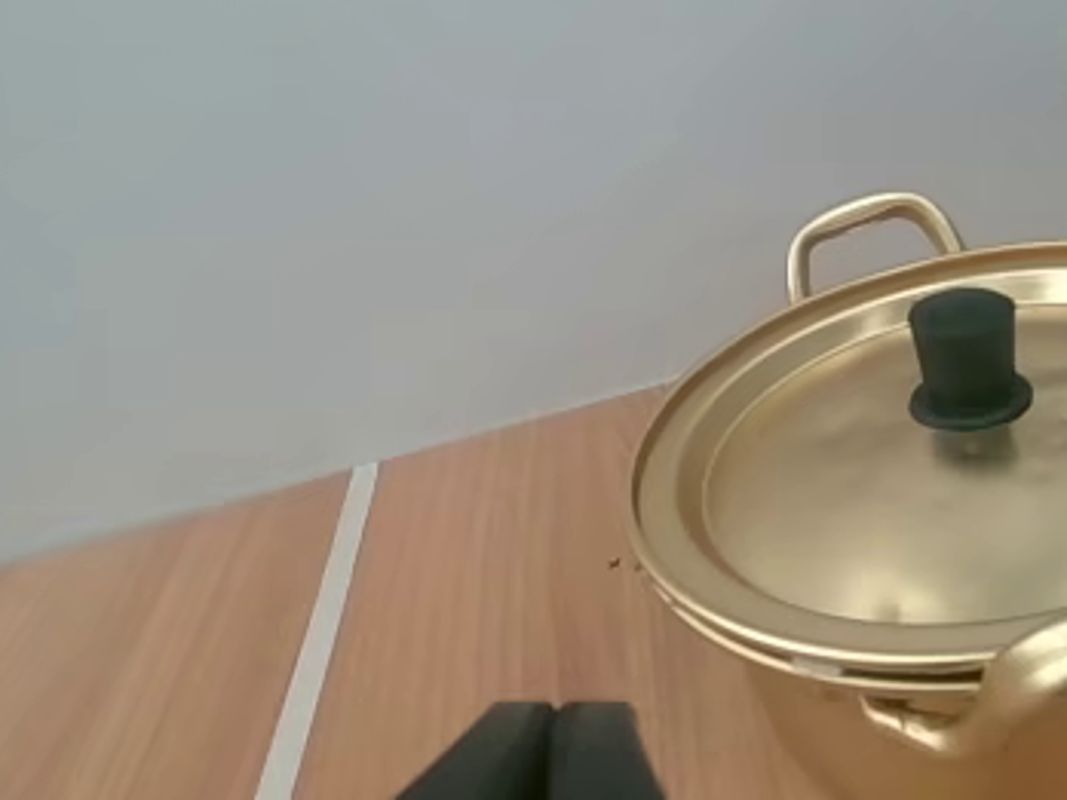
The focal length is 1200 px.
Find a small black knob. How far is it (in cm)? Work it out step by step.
Location: (961, 326)
Opposite edges: (968, 289), (972, 429)
Size in pixels = sqrt((972 - 968)^2 + (429 - 289)^2) = 140 px
Physical size: about 3.2 cm
Depth = focal length * physical size / size in pixels = 1200 * 3.2 / 140 = 27.4 cm
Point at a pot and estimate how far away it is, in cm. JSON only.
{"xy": [1010, 510], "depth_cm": 23.9}
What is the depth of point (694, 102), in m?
0.431
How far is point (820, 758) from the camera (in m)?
0.270
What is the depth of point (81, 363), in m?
0.470
